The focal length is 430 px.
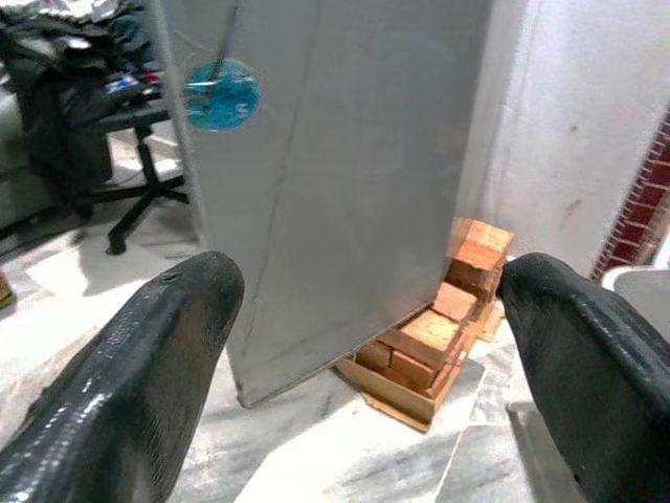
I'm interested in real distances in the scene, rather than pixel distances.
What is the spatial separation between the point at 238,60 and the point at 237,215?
0.160 metres

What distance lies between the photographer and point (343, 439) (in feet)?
2.795

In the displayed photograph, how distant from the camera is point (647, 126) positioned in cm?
85.9

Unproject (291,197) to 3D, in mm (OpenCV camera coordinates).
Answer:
(-51, -60, 502)

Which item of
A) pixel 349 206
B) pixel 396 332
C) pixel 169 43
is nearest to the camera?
pixel 169 43

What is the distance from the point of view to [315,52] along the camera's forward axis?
1.403 feet

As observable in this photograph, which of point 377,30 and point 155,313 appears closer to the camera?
point 155,313

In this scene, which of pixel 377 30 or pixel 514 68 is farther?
pixel 514 68

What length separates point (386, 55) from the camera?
486mm

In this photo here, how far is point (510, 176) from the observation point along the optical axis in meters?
1.062

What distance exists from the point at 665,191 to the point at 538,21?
0.443 meters

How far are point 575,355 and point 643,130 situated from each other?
1.023 meters

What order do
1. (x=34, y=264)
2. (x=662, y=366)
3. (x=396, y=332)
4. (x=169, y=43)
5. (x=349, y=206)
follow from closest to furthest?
(x=662, y=366) < (x=169, y=43) < (x=349, y=206) < (x=396, y=332) < (x=34, y=264)

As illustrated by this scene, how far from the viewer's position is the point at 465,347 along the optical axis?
1.011 meters

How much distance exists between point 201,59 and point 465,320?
726mm

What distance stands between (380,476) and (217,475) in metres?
0.311

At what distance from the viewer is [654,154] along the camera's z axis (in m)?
0.866

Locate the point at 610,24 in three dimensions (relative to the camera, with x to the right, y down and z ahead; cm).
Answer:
(54.0, -43.7, 82.2)

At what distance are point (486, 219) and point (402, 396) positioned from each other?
55.2cm

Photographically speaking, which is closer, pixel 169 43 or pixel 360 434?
pixel 169 43

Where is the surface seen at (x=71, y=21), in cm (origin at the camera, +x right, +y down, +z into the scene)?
(-68.7, -59.1, 109.7)

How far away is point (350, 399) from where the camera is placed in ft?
3.017

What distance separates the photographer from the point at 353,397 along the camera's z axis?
924mm
